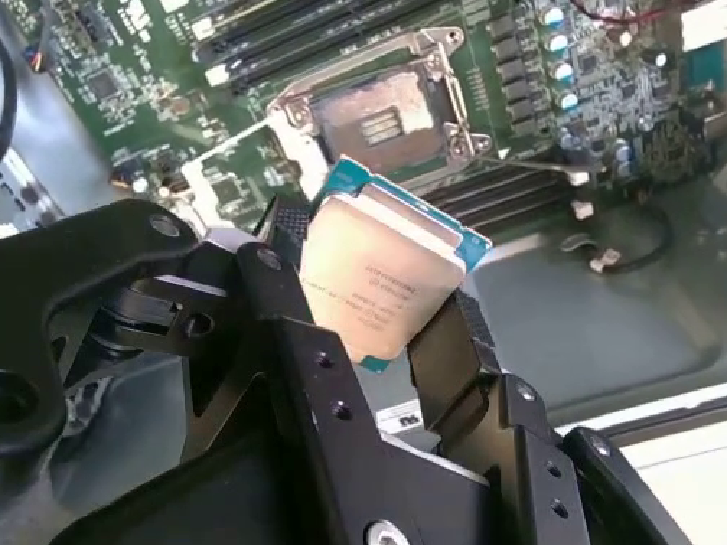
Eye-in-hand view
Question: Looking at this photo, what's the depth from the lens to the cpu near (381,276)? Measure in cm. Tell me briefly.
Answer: I'd say 14.5 cm.

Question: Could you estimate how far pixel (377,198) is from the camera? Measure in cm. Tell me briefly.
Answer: Its depth is about 13.6 cm.

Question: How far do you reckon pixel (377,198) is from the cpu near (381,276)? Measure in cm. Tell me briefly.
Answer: roughly 2.1 cm

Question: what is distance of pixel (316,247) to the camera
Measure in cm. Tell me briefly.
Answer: Looks like 14.0 cm.

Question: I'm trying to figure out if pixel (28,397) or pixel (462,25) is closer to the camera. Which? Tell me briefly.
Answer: Pixel (28,397) is closest.

